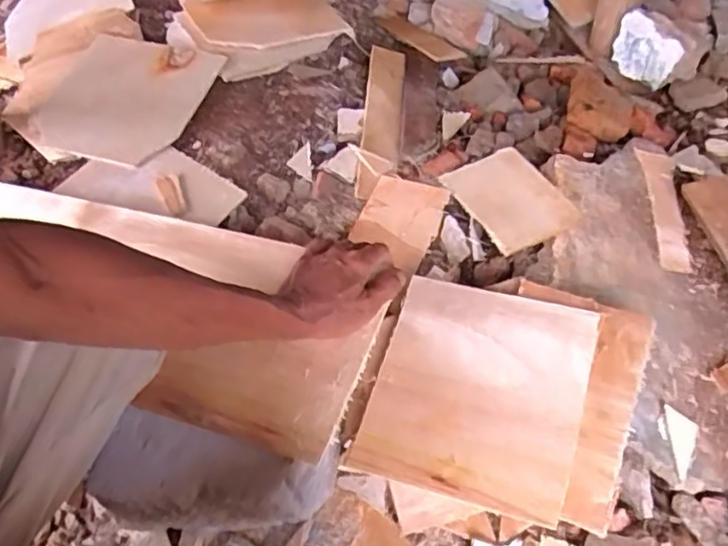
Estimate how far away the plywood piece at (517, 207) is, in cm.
82.2
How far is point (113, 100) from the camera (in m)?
0.94
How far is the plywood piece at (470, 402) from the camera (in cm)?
61.9
